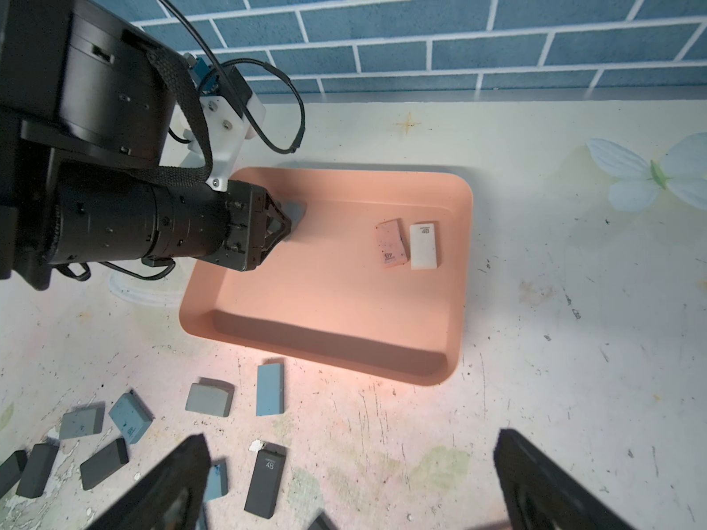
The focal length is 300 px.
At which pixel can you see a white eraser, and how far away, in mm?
(423, 244), 314 mm

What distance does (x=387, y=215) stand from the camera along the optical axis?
34.2cm

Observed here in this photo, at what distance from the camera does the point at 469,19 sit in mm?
344

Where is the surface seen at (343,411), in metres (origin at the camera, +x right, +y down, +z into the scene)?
(-0.010, 0.127, 0.275)

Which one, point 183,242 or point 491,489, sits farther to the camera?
point 491,489

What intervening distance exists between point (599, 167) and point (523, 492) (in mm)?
350

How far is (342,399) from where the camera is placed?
0.278 metres

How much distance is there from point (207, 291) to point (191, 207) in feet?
0.488

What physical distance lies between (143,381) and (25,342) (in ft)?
0.672

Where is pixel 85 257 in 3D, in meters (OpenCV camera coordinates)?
(-0.140, -0.004, 0.151)

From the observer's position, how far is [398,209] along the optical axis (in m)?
0.342

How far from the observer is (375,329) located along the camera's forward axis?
0.296m

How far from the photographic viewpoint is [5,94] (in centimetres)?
10.8

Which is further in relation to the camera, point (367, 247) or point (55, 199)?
point (367, 247)

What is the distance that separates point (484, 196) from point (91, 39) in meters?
0.326

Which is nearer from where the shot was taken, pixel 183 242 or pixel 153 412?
pixel 183 242

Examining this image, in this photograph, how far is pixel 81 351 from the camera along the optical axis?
35.3cm

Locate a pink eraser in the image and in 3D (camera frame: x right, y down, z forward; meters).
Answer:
[389,243], at (0.039, -0.021, 0.323)

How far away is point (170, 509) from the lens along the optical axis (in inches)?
2.86
